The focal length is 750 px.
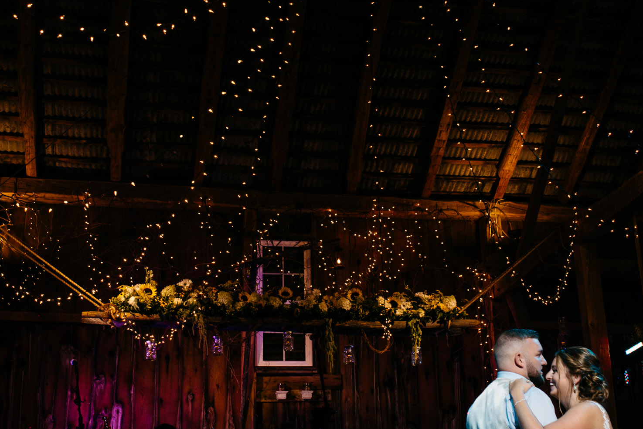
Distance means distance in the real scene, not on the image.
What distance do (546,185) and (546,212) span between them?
1.32 feet

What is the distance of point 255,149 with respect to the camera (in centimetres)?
924

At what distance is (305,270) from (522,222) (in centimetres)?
304

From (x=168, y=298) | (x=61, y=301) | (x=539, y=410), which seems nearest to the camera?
(x=539, y=410)

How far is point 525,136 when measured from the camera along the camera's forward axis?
9.51 m

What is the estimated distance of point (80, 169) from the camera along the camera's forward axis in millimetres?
9124

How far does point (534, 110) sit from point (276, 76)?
3298 millimetres

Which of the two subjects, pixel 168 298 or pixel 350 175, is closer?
pixel 168 298

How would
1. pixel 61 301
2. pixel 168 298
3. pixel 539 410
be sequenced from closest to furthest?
1. pixel 539 410
2. pixel 168 298
3. pixel 61 301

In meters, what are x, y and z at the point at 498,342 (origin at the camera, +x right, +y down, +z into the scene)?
(0.81, 0.58, 3.35)

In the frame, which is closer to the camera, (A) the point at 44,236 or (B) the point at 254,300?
(B) the point at 254,300

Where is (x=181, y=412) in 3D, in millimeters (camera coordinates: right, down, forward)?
(-1543, 2185, 8323)

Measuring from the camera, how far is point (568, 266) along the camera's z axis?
8864 millimetres

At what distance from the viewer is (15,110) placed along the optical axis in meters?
8.65

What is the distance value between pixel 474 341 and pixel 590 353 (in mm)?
5911

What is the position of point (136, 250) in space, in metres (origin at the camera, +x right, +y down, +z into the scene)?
(-2.17, 0.42, 8.86)

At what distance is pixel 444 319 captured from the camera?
25.4 feet

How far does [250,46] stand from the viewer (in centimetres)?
870

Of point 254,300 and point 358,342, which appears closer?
point 254,300

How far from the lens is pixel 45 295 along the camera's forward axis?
8.45 metres

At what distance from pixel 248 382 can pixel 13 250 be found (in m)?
3.03

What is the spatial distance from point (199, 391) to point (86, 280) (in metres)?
1.81

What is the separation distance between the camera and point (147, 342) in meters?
7.24
